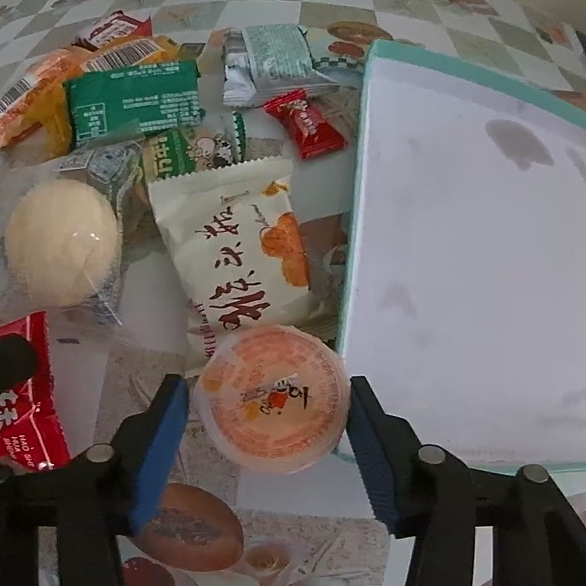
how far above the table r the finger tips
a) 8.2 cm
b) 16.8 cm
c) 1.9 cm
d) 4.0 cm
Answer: c
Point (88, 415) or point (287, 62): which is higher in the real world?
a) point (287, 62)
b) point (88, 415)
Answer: a
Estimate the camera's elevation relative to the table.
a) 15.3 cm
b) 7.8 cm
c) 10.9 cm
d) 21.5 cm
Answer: a
